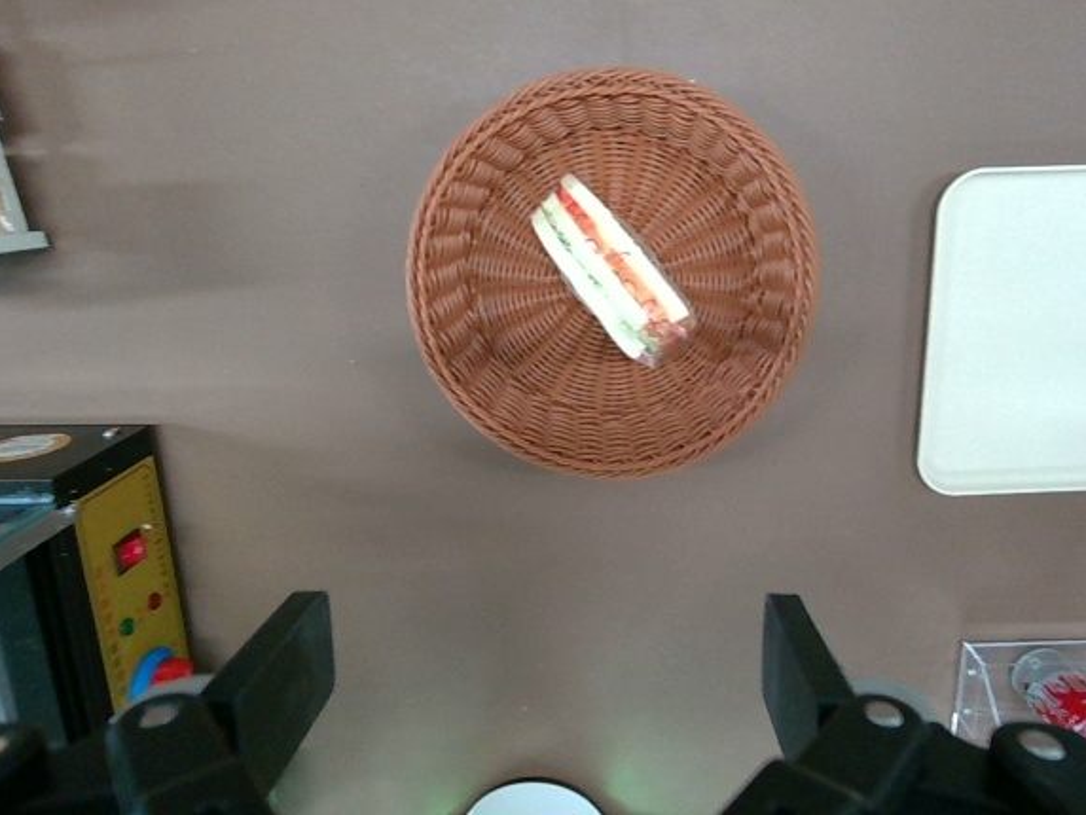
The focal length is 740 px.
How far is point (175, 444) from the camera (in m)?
0.614
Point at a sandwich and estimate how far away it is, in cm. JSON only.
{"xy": [611, 268], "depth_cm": 48.5}
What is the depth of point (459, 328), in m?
0.561
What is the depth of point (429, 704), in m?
0.680
